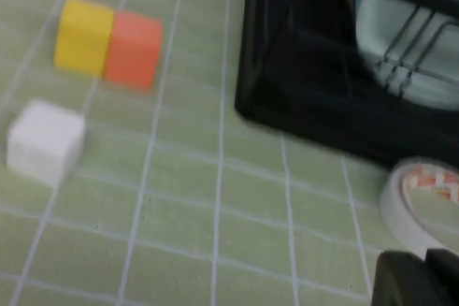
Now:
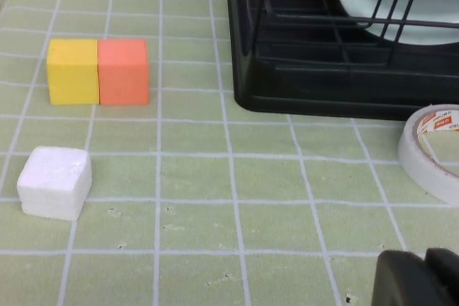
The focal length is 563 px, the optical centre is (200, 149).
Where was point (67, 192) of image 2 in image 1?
[56, 157]
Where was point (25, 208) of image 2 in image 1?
[10, 162]
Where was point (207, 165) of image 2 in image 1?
[197, 165]
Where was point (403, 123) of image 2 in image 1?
[390, 171]
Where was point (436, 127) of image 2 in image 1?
[419, 185]
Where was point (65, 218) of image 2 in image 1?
[48, 184]
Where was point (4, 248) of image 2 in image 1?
out of view
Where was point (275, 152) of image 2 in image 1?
[264, 168]
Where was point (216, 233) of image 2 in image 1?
[193, 234]
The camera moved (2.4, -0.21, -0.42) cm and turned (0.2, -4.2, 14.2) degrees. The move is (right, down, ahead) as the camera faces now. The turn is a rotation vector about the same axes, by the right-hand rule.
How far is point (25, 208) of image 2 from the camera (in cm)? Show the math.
Match in image 1: (10, 162)
Lens distortion: small
Corrected for the turn = (10, 162) rotated by (-0.2, 4.2, -14.2) degrees = (63, 204)
Disparity in x = 63 - 25 = 38 px
Pixels from centre = 63 - 200 = -137 px
Depth = (focal length · move right - pixels from centre · move ahead) / disparity = (563 · 2.4 - (-137) · (-0.42)) / 38 = (1351.2 - 57.54) / 38 = 1293.66 / 38 = 34.0 cm
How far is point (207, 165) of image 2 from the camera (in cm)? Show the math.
Match in image 1: (197, 165)
Lens distortion: small
Corrected for the turn = (197, 165) rotated by (-0.2, 4.2, -14.2) degrees = (242, 162)
Disparity in x = 242 - 207 = 35 px
Pixels from centre = 242 - 200 = 42 px
Depth = (focal length · move right - pixels from centre · move ahead) / disparity = (563 · 2.4 - 42 · (-0.42)) / 35 = (1351.2 - (-17.64)) / 35 = 1368.84 / 35 = 39.1 cm
